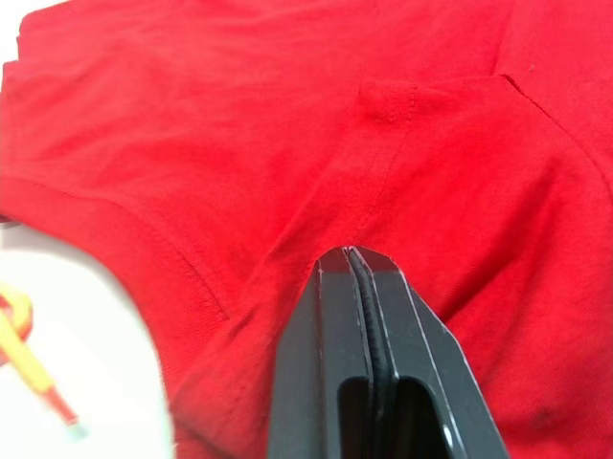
Which is further off, the spot at 493,250 or the spot at 298,89?
Answer: The spot at 298,89.
I want the one farther from the camera, the spot at 507,219 or the spot at 211,222.
Answer: The spot at 211,222.
Distance of the spot at 590,338 from the lens? A rough figure will do.
Answer: ~7 cm.
What's the depth to the spot at 127,362? A rough figure will do.
Answer: ~11 cm.
distance from camera to the spot at 493,182? A rough figure will do.
Answer: ~10 cm.
The spot at 127,362 from the spot at 211,222, distance? A rough figure will do.
Answer: ~5 cm.
Between the spot at 493,182 and the spot at 493,250, what's the distance? A rough figure will do.
Answer: ~2 cm.
